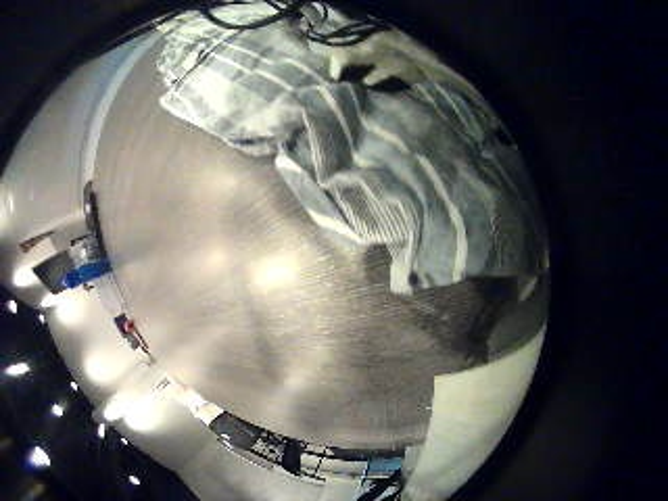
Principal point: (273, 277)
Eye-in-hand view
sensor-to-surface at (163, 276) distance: 17.7 cm.
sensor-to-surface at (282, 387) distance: 14.3 cm.
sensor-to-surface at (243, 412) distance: 26.4 cm.
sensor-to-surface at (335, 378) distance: 10.4 cm.
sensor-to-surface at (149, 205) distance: 14.0 cm.
